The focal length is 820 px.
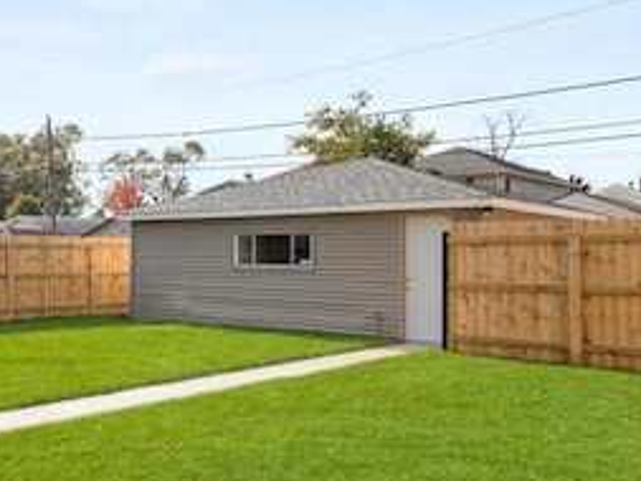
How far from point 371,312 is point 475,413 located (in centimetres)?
661

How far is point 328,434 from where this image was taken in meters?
6.68

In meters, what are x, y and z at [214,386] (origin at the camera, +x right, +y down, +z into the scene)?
(-1.17, 1.59, 8.88)

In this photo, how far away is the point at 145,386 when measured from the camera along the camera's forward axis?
8.69 meters

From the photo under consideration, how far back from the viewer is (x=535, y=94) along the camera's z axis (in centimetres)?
2670

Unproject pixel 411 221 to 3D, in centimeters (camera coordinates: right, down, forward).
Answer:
(141, -31, 1411)

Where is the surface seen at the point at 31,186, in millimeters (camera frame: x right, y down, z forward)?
(-19673, -3753, 53499)

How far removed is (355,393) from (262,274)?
7521 millimetres

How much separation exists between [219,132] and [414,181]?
23680mm

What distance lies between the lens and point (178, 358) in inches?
425

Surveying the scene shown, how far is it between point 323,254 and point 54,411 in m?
8.35

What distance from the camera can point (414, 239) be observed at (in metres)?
14.1

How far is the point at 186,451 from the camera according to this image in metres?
5.86

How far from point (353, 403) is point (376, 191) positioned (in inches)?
283

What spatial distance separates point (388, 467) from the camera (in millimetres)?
5772

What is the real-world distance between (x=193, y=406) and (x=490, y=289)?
5.97m

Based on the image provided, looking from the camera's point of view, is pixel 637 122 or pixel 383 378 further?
pixel 637 122

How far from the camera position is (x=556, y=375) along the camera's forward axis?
1042 centimetres

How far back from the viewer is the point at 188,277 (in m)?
16.8
